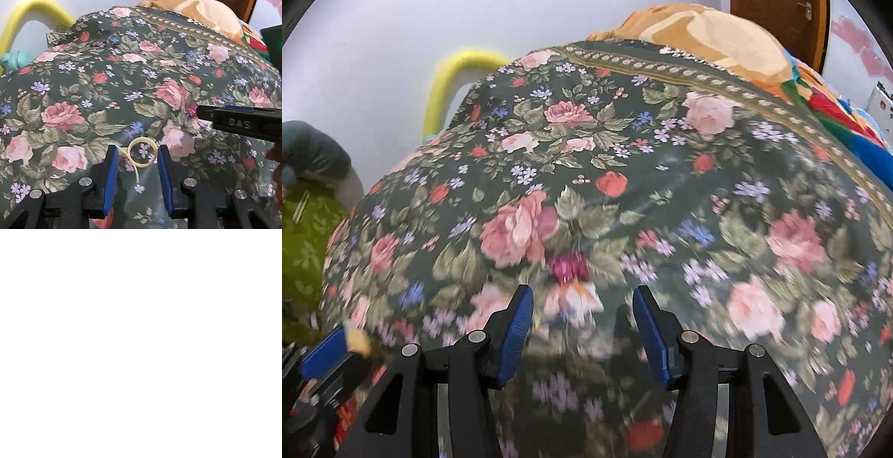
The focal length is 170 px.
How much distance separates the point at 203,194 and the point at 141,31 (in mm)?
391

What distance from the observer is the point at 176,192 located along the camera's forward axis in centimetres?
7.3

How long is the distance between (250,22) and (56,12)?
1923 mm

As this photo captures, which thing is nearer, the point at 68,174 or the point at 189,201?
the point at 189,201

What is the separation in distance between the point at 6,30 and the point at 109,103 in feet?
2.497

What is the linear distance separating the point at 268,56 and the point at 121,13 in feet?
1.516

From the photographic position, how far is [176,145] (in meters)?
0.211

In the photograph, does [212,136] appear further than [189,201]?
Yes

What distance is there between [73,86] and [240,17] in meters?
2.671

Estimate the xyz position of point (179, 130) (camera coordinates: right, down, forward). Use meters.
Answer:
(0.054, 0.022, 0.228)

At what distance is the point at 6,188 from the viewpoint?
10.8 cm

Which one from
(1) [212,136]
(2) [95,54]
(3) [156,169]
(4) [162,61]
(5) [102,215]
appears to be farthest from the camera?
(4) [162,61]

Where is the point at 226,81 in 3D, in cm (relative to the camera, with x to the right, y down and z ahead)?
(18.2, -6.8, 31.6)

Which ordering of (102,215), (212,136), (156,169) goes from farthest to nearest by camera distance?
(212,136)
(156,169)
(102,215)

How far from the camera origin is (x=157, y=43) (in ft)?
1.225

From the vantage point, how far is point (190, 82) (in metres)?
0.277

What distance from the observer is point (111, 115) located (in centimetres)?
20.3

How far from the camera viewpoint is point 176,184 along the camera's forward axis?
0.078m

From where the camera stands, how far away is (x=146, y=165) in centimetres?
18.5

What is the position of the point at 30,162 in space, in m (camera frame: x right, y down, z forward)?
(-0.110, 0.049, 0.137)

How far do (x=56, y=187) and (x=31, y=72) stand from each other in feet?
0.603

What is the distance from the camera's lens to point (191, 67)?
1.097 feet
